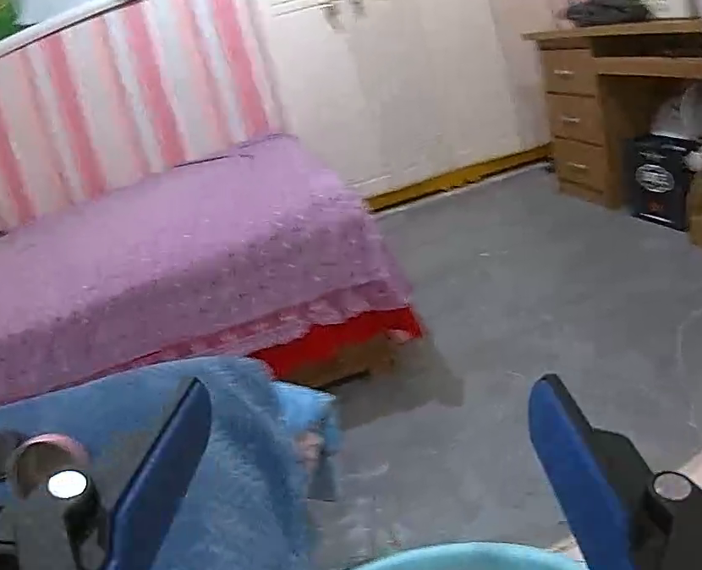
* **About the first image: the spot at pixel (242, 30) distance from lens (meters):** 2.70
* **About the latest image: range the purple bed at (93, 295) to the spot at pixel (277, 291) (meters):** 0.44
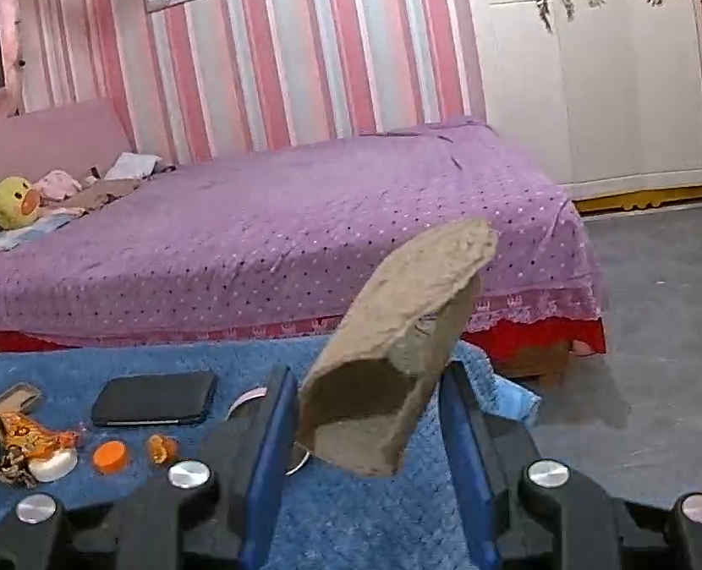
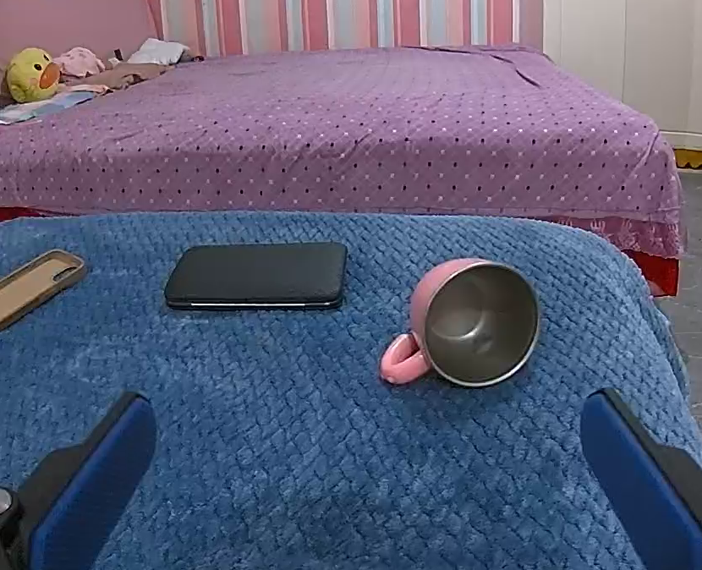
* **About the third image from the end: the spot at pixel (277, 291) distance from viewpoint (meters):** 1.16
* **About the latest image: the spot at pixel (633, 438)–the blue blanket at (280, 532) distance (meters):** 0.20
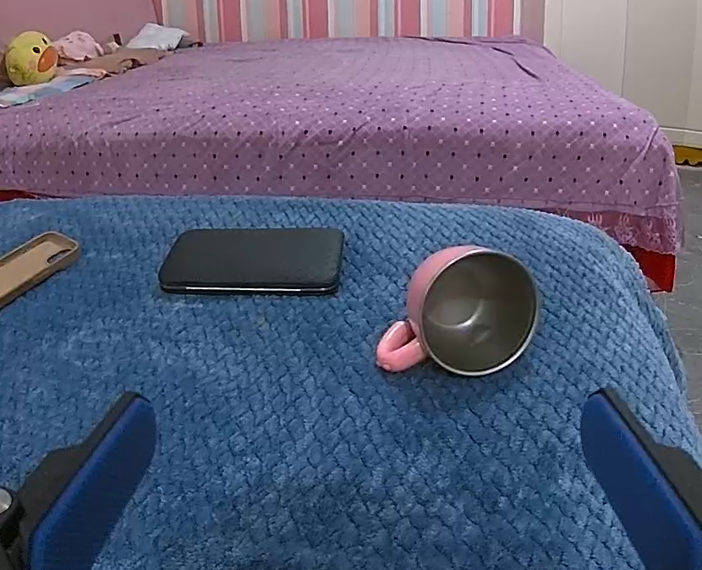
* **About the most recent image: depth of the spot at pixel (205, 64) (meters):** 1.79
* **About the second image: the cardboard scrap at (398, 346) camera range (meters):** 0.11
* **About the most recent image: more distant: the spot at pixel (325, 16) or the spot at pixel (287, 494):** spot at pixel (325, 16)
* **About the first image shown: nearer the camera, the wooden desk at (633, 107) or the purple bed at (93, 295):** purple bed
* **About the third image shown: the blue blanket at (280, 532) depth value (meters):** 0.24
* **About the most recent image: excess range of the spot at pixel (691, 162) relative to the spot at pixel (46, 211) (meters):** 1.61
